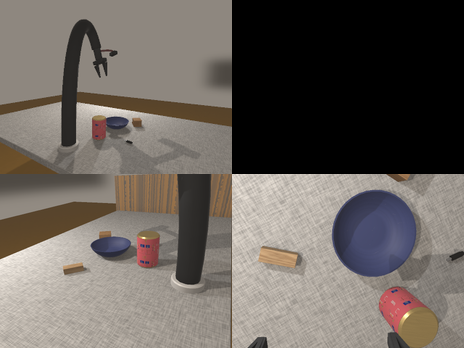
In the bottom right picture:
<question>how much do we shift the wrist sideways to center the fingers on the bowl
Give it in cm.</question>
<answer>7.9 cm to the right</answer>
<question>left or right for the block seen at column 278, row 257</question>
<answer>Left</answer>
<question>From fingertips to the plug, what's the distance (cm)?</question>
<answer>About 43.7 cm</answer>
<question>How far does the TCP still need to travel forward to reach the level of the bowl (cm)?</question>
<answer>About 33.0 cm</answer>
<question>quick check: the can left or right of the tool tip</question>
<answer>Right</answer>
